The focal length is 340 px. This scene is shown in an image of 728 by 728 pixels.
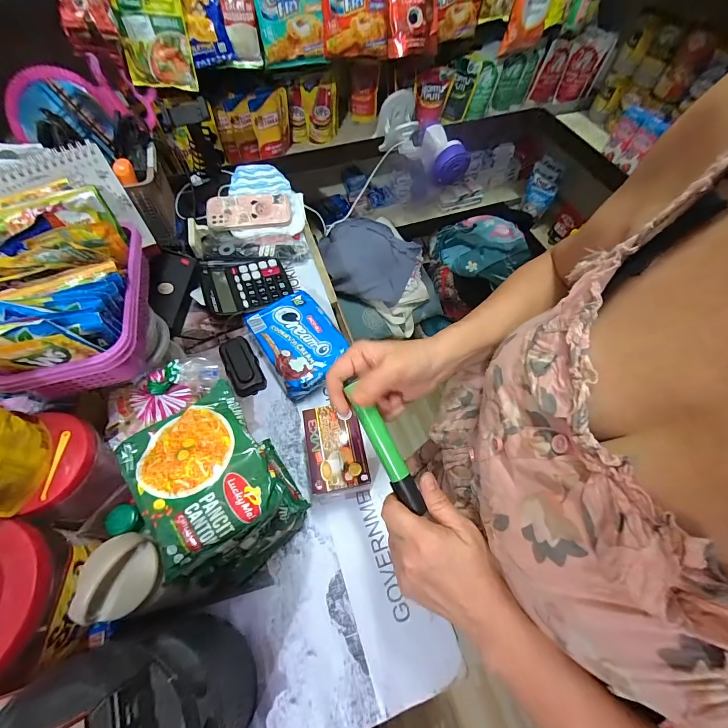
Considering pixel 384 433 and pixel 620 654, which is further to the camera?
pixel 384 433

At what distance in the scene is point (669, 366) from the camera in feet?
0.622

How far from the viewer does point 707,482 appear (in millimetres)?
167

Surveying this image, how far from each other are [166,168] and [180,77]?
8.28 inches

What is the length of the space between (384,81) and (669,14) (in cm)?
64.8

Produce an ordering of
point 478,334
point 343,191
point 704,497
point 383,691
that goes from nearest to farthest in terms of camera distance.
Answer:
point 704,497 < point 478,334 < point 383,691 < point 343,191

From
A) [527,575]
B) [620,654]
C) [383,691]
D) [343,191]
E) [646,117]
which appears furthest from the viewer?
[343,191]

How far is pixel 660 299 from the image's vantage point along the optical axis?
0.196 metres

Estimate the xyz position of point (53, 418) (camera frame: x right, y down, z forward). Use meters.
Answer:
(-0.326, 0.057, 0.360)

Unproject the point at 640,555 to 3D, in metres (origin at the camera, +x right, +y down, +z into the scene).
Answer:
(0.137, 0.095, 0.169)

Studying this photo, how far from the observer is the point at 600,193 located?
3.190ft

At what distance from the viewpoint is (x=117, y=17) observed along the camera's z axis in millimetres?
552

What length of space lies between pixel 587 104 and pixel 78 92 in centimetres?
126.0

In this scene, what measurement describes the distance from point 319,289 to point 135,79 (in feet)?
1.616

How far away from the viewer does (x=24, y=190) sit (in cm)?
37.9

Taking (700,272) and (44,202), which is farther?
(44,202)

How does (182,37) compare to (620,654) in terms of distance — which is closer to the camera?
(620,654)

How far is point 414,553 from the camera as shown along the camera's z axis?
27.0 centimetres

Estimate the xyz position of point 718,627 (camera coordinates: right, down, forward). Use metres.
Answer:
(0.145, 0.108, 0.141)

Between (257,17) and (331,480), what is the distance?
789 mm

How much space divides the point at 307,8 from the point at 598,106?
0.830 metres

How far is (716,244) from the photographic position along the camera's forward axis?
0.589 ft

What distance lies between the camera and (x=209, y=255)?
682 mm
